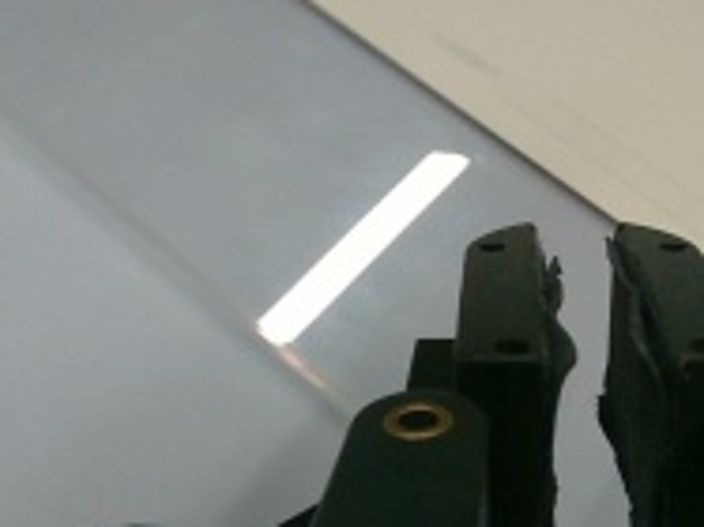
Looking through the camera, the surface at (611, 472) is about 5.3 inches away.
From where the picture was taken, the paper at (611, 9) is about 8.2 inches away.
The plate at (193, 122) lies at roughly 7.3 inches from the camera.
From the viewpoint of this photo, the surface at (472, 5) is 8.1 inches away.
